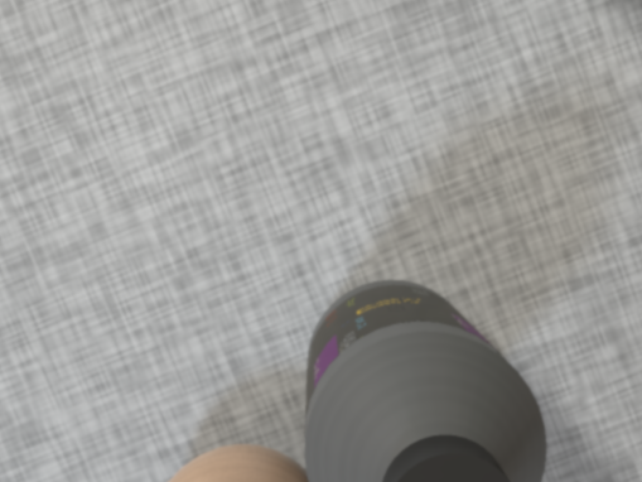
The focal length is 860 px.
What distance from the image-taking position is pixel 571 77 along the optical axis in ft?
1.071

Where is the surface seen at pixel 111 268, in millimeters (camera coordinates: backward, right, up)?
(-331, -81, -10)

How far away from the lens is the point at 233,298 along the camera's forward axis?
0.333 metres

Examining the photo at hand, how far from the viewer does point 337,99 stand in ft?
1.070

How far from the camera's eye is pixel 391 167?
329mm

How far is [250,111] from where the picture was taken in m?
0.326

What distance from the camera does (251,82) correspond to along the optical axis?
32.5cm

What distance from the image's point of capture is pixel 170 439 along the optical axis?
1.107ft

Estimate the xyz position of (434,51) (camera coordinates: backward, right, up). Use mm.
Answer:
(-325, 43, 72)

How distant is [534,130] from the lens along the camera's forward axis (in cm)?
32.8

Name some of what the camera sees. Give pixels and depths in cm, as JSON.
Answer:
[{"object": "bottle", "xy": [419, 433], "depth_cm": 20.4}]
